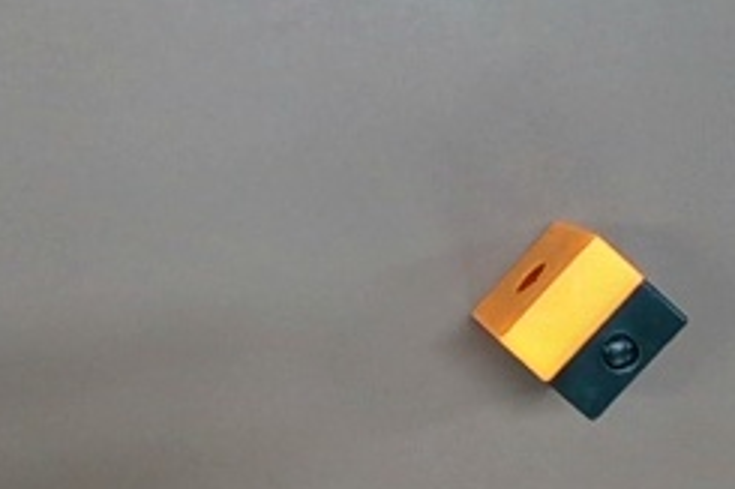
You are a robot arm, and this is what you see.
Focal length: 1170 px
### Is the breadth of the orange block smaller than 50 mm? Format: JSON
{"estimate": false}

